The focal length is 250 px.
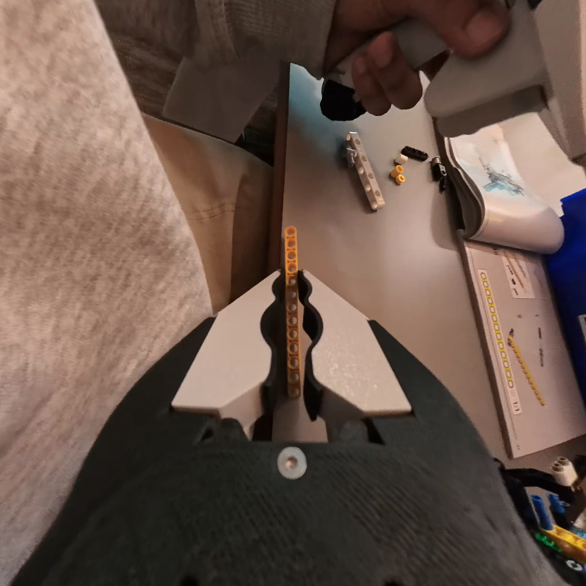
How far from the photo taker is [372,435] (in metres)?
0.06

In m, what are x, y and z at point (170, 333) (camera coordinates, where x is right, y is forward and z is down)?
(-0.045, 0.090, 0.015)

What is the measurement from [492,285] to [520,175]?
198mm

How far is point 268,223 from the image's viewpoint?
21.4 cm

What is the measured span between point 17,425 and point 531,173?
0.52 meters

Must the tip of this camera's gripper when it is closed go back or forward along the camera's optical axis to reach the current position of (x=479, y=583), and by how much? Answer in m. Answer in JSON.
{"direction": "back", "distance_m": 0.116}

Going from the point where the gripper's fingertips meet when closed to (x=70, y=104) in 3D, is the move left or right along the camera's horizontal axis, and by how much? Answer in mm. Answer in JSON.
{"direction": "left", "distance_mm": 59}

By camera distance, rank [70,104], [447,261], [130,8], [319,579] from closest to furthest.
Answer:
[319,579] → [70,104] → [130,8] → [447,261]

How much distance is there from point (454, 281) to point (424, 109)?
0.655 ft

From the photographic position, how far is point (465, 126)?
150mm

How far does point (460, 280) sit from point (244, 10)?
10.06 inches

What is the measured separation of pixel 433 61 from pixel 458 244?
0.483 ft

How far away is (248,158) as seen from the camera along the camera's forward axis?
8.77 inches

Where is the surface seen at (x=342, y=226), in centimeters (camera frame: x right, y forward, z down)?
(3.8, 18.9, -5.1)

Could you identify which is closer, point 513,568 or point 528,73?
point 513,568

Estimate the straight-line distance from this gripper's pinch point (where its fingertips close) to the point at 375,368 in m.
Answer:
0.09

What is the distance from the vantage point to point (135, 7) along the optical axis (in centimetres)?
15.2

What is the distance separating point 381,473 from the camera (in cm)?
4.8

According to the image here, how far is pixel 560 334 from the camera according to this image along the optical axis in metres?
0.26

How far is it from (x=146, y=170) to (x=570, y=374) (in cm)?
38.8

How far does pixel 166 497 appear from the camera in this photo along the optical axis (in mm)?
45

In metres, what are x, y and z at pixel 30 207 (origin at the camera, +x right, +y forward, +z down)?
(-0.067, 0.062, -0.022)

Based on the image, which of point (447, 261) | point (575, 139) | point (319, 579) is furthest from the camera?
point (447, 261)

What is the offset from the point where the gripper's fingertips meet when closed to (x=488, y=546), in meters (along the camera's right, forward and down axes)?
(0.032, -0.113, 0.056)

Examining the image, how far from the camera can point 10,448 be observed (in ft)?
0.21

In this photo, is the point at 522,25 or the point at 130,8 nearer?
the point at 522,25

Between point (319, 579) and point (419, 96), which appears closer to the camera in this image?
point (319, 579)
